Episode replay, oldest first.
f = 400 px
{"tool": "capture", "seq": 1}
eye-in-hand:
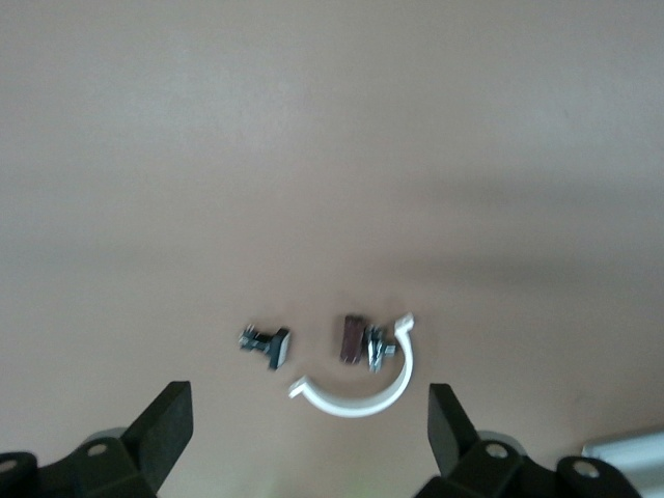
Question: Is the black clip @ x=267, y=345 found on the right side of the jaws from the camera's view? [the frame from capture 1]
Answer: No.

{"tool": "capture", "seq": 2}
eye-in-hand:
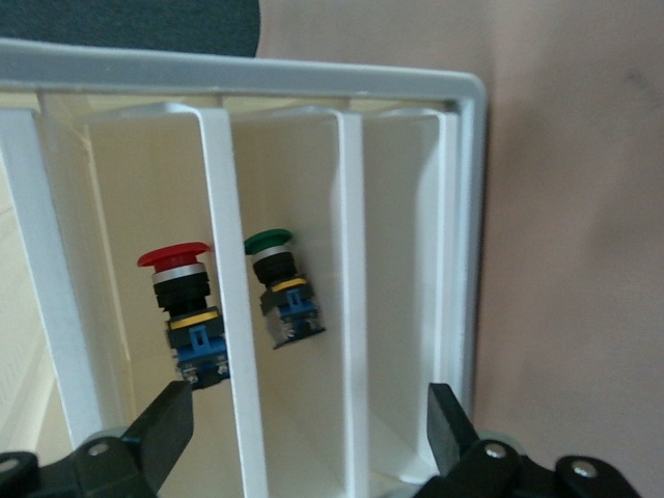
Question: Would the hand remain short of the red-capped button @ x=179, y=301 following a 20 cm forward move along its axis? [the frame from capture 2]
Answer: No.

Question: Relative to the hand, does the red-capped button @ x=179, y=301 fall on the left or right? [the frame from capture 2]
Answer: left

